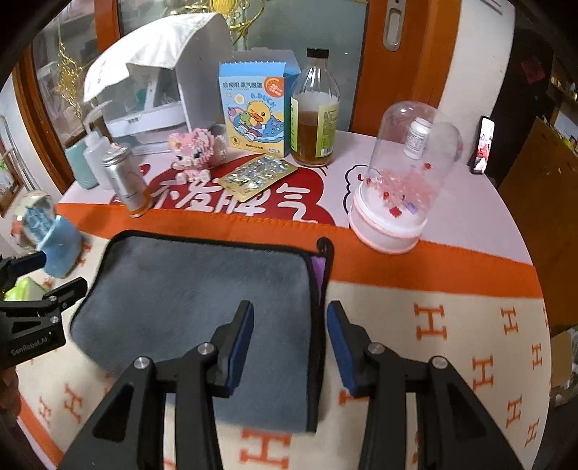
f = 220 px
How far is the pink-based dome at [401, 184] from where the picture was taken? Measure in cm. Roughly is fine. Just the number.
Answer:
21
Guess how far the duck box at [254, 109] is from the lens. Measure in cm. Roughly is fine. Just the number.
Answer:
31
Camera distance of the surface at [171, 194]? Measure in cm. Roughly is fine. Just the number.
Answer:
32
